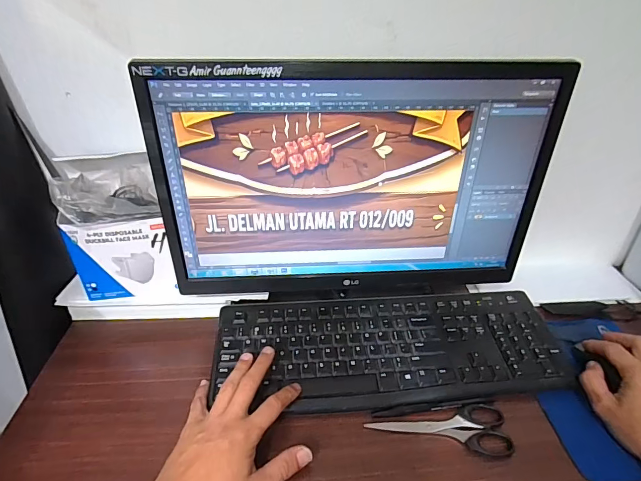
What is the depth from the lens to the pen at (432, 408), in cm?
43.0
